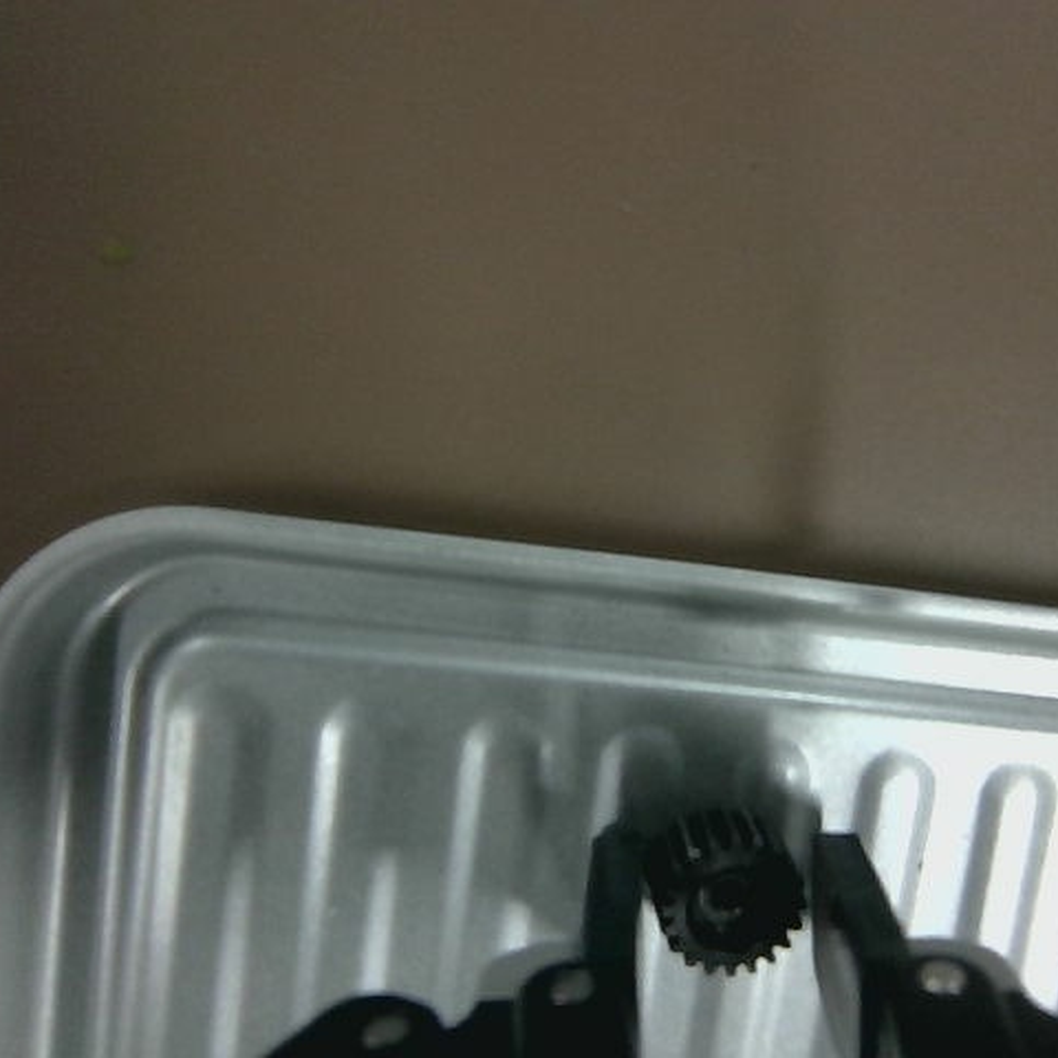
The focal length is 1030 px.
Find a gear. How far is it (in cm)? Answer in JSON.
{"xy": [726, 882], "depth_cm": 14.1}
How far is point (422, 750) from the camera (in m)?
0.147
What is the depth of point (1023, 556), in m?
0.159
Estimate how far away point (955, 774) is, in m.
0.159
